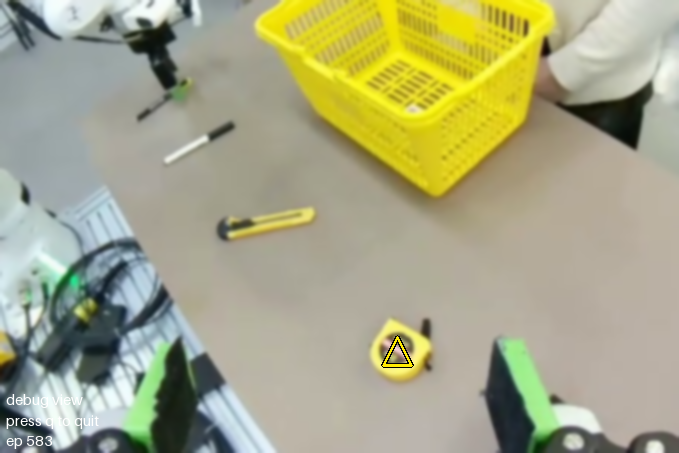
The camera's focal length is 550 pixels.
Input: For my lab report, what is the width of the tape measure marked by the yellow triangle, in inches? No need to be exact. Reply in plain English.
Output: That'd be about 3 in.
